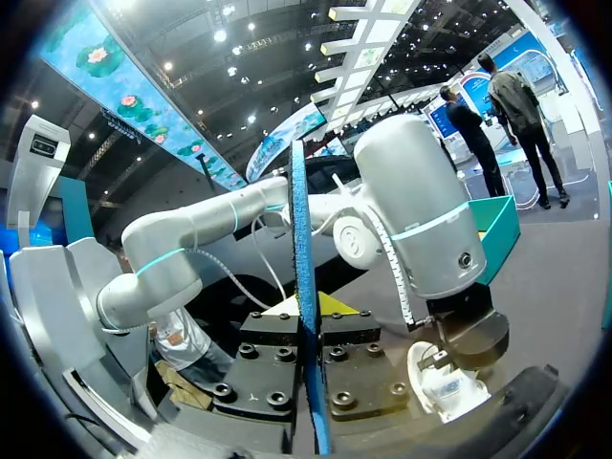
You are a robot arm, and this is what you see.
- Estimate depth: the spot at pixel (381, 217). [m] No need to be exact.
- 0.21 m or so.
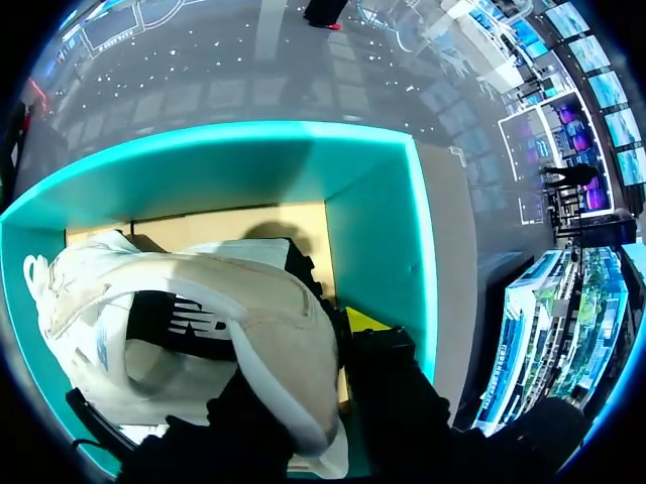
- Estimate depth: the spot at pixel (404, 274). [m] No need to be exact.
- 0.11 m or so.
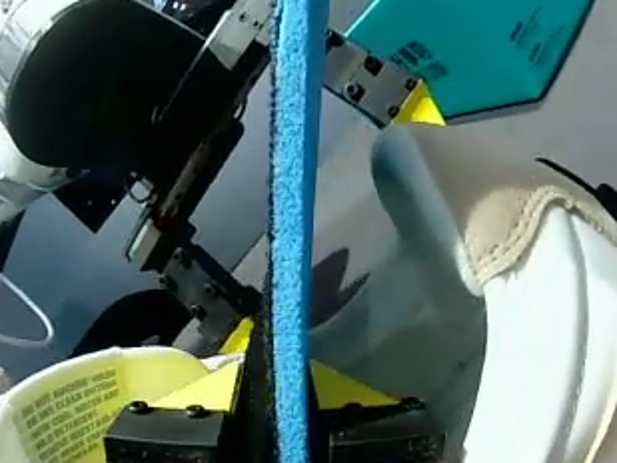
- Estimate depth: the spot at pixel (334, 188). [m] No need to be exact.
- 0.65 m or so.
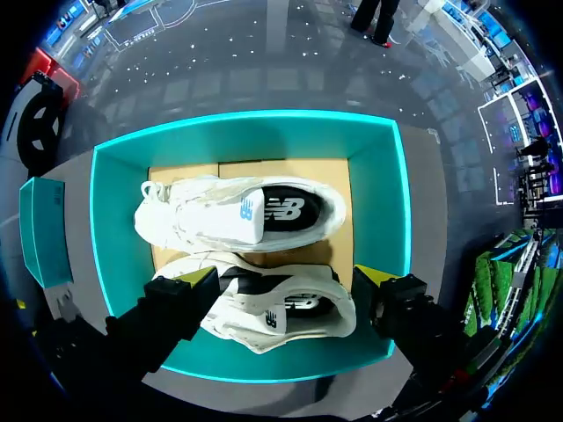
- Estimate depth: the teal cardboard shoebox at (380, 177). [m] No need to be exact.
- 0.21 m or so.
